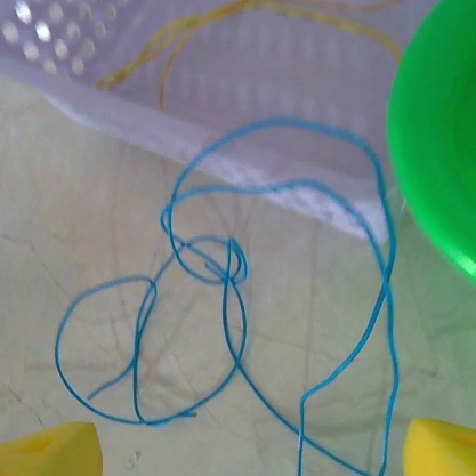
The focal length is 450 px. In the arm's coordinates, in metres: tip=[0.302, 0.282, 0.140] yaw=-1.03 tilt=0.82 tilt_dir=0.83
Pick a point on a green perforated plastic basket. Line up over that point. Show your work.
Green perforated plastic basket: pixel (456, 148)
Going straight down, the gripper lands at: (331, 433)
Gap right in the image ≈ 0.055 m
Gap up in the image ≈ 0.085 m
Image right, in the arm's axes = (cos(yaw), sin(yaw)) = (cos(-1.03), sin(-1.03)) = (0.515, -0.857)
Image up, in the arm's axes = (-sin(yaw), cos(yaw)) = (0.857, 0.515)
Move = gap right × image right + gap up × image up = 0.055 × (0.515, -0.857) + 0.085 × (0.857, 0.515) = (0.101, -0.003) m
Goal = tip + move = (0.302, 0.282) + (0.101, -0.003) = (0.403, 0.279) m
Length of the move = √(0.101² + (-0.003)²) = 0.101 m
Lined up to begin with (within 0.02 m)? 0.101 ≥ 0.02, so no
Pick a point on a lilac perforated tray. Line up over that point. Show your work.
Lilac perforated tray: pixel (66, 46)
Going straight down, the gripper lands at: (331, 433)
Gap right in the image ≈ -0.147 m
Gap up in the image ≈ 0.234 m
Image right, in the arm's axes = (cos(yaw), sin(yaw)) = (cos(-1.03), sin(-1.03)) = (0.515, -0.857)
Image up, in the arm's axes = (-sin(yaw), cos(yaw)) = (0.857, 0.515)
Move = gap right × image right + gap up × image up = -0.147 × (0.515, -0.857) + 0.234 × (0.857, 0.515) = (0.125, 0.246) m
Goal = tip + move = (0.302, 0.282) + (0.125, 0.246) = (0.427, 0.528) m
Length of the move = √(0.125² + 0.246²) = 0.276 m
Lined up to begin with (within 0.02 m)? 0.276 ≥ 0.02, so no
